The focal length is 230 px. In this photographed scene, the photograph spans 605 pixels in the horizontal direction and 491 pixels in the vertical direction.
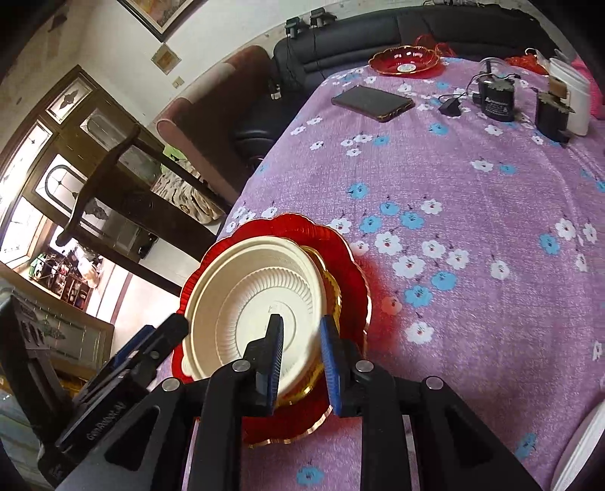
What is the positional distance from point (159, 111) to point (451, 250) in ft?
10.381

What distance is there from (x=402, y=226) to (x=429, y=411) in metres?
0.180

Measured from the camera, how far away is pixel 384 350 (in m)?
0.161

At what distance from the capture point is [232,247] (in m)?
0.217

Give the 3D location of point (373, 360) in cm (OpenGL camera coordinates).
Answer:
(5.7, -7.8, -16.2)

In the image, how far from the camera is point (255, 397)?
0.068m

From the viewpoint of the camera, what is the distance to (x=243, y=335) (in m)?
0.223

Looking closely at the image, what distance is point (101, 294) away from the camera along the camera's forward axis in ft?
9.629

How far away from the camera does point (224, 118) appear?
1.088m

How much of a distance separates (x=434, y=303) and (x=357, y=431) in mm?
117

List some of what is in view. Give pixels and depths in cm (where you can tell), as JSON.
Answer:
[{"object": "phone", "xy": [372, 103], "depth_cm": 30.9}, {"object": "white container", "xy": [571, 98]}, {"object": "small red dish", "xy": [404, 62]}, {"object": "purple flowered cloth", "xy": [472, 212], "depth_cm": 17.0}, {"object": "bowl", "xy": [245, 306], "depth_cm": 23.9}, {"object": "red plate", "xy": [348, 272], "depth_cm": 16.2}]

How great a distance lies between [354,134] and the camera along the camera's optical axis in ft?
0.972

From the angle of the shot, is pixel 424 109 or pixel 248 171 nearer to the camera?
pixel 424 109

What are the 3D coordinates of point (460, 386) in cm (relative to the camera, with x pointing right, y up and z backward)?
(11.7, -9.2, -11.9)

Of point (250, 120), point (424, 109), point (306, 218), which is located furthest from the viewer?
point (250, 120)

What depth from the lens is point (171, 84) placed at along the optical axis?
160.2cm

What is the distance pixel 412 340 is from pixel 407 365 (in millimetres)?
20

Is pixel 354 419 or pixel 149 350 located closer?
pixel 149 350
